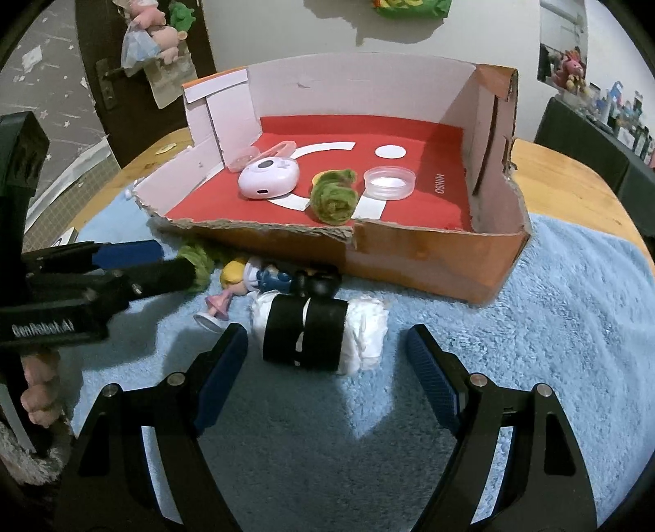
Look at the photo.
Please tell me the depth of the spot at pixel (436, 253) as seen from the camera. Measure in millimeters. Its depth is about 93 mm.
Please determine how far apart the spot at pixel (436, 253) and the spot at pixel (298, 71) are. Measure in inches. Approximately 10.8 in.
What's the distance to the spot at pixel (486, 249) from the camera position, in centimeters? 8.6 cm from the camera.
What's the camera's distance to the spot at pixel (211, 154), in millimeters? I'd say 250 mm.
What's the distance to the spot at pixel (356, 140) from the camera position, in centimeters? About 26.7 cm.
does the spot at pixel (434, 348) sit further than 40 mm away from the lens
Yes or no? yes
